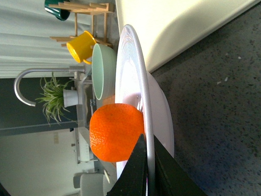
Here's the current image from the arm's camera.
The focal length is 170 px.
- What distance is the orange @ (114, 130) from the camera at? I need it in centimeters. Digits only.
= 15.7
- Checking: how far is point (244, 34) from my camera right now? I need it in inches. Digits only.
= 5.2
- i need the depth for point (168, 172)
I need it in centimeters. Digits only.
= 6.9
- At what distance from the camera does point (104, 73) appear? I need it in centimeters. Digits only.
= 34.1
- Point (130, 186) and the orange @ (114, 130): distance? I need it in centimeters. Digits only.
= 9.6
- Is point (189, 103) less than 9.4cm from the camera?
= no
